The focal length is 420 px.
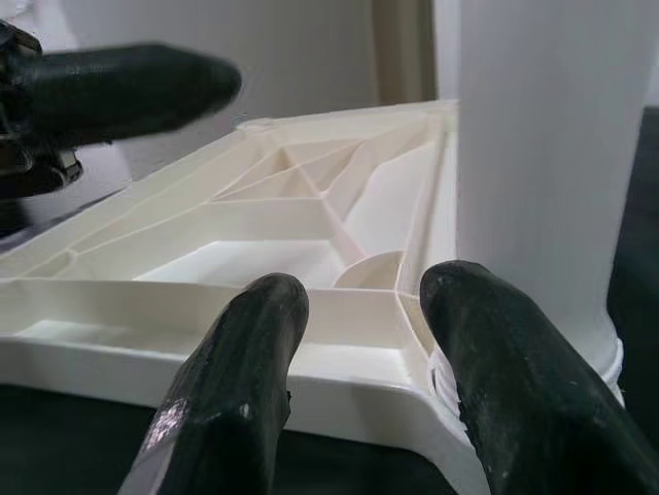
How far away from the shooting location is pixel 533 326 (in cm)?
6.7

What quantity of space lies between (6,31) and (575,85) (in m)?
0.159

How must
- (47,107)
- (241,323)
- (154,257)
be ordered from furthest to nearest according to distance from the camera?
1. (154,257)
2. (47,107)
3. (241,323)

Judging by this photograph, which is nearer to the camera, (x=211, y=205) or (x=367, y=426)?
(x=367, y=426)

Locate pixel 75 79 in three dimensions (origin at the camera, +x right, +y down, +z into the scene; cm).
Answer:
(-7.5, -4.7, 12.1)

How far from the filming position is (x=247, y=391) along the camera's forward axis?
0.060m

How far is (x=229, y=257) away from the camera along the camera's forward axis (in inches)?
10.22

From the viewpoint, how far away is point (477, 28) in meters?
0.077

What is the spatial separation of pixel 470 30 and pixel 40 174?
0.143 metres

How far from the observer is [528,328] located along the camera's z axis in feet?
0.218

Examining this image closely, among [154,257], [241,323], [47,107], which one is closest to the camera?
[241,323]

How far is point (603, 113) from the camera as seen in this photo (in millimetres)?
76

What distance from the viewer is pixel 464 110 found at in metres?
0.087

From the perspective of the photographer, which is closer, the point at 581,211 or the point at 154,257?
the point at 581,211

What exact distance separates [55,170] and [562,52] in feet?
0.505

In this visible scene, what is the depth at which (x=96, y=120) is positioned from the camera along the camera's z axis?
0.408 feet

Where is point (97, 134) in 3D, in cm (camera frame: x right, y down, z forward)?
(-7.3, -3.3, 12.8)

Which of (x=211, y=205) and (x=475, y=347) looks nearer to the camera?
(x=475, y=347)

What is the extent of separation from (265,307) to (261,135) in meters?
0.418

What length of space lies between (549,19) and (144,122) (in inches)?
4.41

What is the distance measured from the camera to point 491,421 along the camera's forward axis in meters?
0.065

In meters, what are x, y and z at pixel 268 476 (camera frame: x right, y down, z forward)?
(-0.010, 0.037, 0.064)
